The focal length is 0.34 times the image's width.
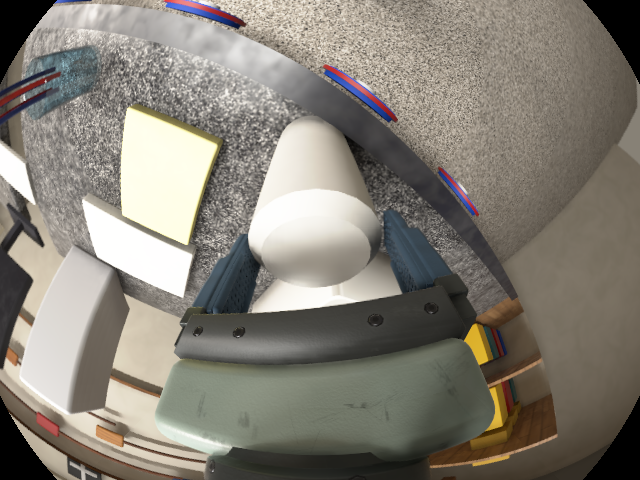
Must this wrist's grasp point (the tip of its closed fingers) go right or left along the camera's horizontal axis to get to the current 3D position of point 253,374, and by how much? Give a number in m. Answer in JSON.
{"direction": "left", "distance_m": 0.017}

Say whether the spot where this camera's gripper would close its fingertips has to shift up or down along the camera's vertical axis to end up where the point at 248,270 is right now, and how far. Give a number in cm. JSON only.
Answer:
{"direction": "down", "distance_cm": 2.1}

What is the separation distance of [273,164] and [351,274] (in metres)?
0.105

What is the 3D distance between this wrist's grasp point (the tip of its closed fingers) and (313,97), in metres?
0.162

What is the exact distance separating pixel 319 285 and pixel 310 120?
0.592 ft

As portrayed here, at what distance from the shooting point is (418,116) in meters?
1.123

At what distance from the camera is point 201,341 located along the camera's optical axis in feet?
0.195

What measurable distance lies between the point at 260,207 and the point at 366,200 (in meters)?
0.063

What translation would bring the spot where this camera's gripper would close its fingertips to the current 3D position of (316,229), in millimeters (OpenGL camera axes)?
(-1, 5, 36)

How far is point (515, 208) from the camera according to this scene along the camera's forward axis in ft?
5.474

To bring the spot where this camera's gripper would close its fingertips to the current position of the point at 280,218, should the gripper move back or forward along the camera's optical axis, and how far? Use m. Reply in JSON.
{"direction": "back", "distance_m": 0.040}

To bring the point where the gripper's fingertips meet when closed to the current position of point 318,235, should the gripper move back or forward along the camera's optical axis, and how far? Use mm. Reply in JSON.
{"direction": "back", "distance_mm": 33}

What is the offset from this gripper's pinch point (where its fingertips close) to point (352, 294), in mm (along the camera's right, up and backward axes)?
(46, -76, -133)

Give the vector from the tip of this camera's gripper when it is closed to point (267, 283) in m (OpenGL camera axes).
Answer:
(-0.124, -0.104, -0.339)

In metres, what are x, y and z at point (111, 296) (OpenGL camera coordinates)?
(-0.657, -0.178, -0.431)

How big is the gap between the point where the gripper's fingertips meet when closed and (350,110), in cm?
16.1

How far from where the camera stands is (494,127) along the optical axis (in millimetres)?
1097

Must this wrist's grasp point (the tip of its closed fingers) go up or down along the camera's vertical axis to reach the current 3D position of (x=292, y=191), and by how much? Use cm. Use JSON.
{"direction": "up", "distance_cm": 2.5}

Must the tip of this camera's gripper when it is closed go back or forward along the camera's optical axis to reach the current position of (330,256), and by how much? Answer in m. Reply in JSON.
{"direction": "back", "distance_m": 0.019}

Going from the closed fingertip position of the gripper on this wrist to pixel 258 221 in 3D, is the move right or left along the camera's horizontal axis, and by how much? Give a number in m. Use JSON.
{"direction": "left", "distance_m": 0.035}
